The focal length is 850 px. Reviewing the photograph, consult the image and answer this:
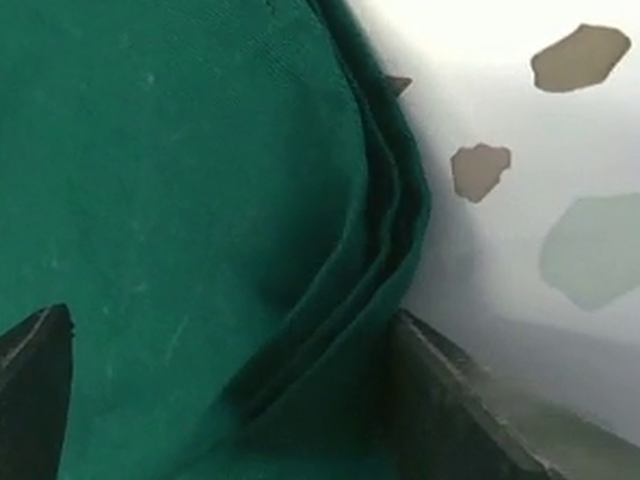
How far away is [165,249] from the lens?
0.172 metres

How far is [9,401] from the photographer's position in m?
0.106

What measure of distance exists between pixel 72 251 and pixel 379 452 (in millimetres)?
86

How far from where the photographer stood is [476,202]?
0.448 feet

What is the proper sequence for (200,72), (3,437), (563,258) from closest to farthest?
(3,437) < (563,258) < (200,72)

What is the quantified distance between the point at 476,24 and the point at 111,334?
107 millimetres

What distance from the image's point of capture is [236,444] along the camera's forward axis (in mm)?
164

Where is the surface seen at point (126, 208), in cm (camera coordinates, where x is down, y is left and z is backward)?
(-0.7, 4.1, -17.7)

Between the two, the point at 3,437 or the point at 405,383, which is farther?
the point at 405,383

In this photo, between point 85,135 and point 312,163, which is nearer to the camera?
point 312,163

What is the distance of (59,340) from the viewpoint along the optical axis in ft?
0.445

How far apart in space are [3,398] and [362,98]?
0.237 ft

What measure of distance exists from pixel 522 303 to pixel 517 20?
0.043 metres

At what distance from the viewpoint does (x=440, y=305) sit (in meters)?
0.146

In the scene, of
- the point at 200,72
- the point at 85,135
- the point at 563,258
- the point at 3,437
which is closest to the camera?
the point at 3,437

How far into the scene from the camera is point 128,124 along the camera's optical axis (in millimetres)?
170

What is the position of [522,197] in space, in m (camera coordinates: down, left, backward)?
(-0.006, -0.030, -0.132)

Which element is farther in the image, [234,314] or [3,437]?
[234,314]

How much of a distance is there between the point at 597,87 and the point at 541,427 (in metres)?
0.051

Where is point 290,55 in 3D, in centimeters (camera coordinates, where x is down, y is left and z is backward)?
(-3.1, 0.5, -14.2)

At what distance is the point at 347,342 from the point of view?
14.5cm

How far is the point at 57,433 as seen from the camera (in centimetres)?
13.4
